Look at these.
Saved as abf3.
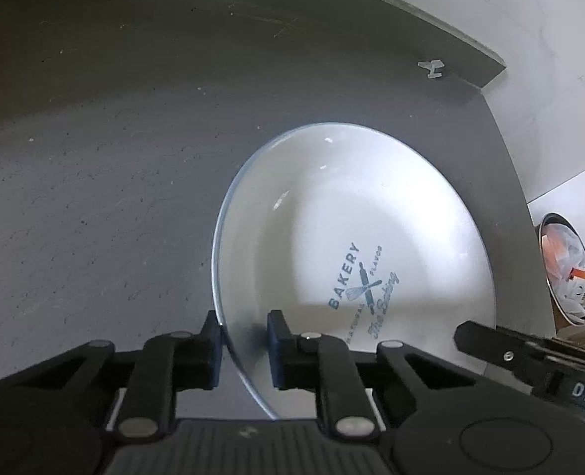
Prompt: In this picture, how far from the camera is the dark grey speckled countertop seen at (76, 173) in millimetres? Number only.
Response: 167

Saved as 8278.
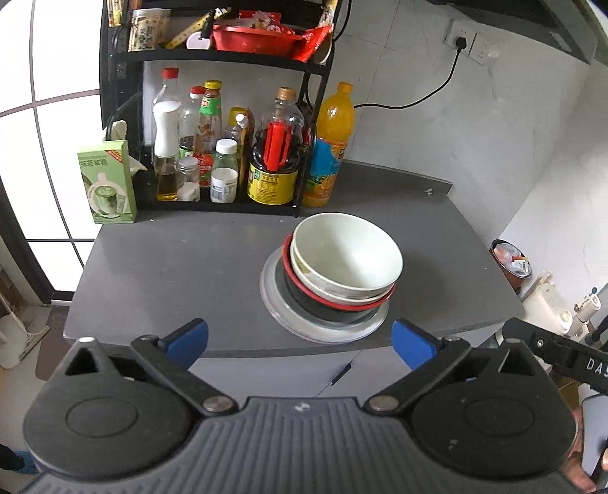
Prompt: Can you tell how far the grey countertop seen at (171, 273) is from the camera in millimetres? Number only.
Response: 453

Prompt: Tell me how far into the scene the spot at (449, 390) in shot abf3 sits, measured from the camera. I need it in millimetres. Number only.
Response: 72

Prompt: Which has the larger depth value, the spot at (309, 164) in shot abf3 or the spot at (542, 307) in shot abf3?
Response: spot at (542, 307) in shot abf3

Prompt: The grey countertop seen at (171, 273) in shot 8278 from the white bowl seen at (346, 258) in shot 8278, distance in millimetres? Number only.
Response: 299

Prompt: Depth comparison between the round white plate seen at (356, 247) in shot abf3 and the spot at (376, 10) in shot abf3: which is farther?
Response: spot at (376, 10) in shot abf3

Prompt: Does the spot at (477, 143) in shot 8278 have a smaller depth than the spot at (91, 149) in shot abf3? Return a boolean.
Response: False

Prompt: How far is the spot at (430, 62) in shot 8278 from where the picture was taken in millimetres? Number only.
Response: 588

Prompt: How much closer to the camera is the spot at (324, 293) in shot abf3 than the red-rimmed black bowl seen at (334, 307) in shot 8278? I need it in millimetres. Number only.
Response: 158

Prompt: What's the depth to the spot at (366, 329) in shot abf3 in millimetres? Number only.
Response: 199

